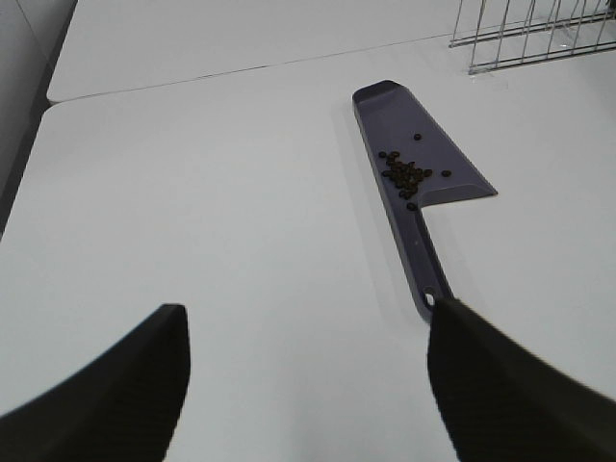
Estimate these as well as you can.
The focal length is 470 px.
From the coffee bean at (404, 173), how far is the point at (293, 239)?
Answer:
0.142 m.
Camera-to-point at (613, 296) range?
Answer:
0.395 m.
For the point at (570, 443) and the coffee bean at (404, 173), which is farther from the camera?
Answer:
The coffee bean at (404, 173).
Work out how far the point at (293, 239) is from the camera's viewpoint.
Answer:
0.462 m.
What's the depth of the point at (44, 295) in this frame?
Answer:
0.444 m.
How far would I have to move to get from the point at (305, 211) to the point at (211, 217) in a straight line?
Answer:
0.098 m.
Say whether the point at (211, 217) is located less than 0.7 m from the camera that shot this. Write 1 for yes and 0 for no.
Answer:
1
